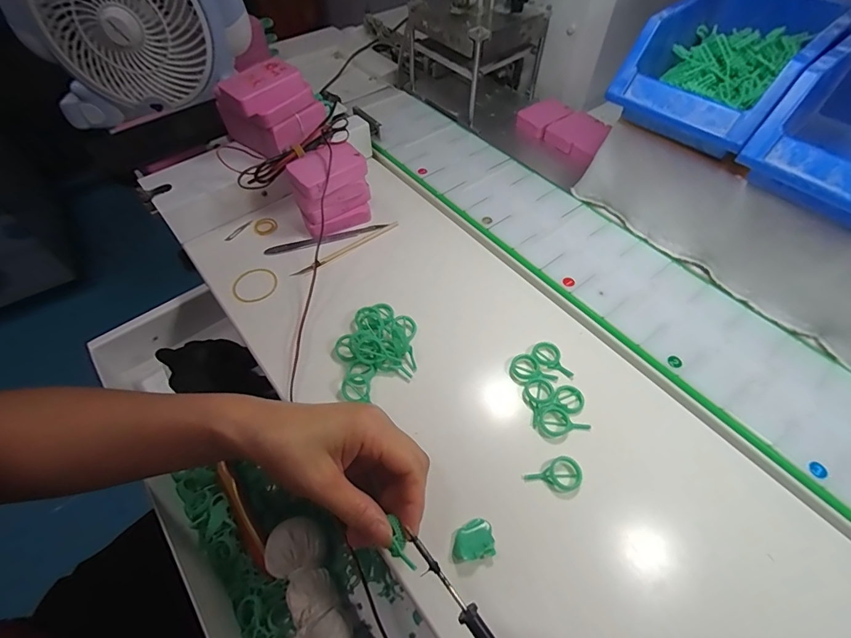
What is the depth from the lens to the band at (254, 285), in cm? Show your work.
Edges: (232, 285), (277, 285)
Actual size across the view ≈ 4.6 cm
Apparent size = 277 - 232 = 45 px
Focal length ≈ 410 px
Depth = focal length * actual size / apparent size = 410 * 4.6 / 45 = 41.9 cm
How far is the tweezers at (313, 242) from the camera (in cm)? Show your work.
Edges: (263, 253), (387, 225)
Actual size across the view ≈ 14.0 cm
Apparent size = sqrt((387 - 263)^2 + (253 - 225)^2) = 127 px
Depth = focal length * actual size / apparent size = 410 * 14.0 / 127 = 45.2 cm
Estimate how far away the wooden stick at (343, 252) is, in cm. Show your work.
Edges: (294, 276), (397, 223)
Actual size across the view ≈ 12.5 cm
Apparent size = sqrt((397 - 294)^2 + (276 - 223)^2) = 116 px
Depth = focal length * actual size / apparent size = 410 * 12.5 / 116 = 44.2 cm
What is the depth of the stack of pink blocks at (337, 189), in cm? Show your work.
Edges: (320, 147), (345, 229)
Actual size across the view ≈ 9.2 cm
Apparent size = sqrt((345 - 320)^2 + (229 - 147)^2) = 86 px
Depth = focal length * actual size / apparent size = 410 * 9.2 / 86 = 43.9 cm
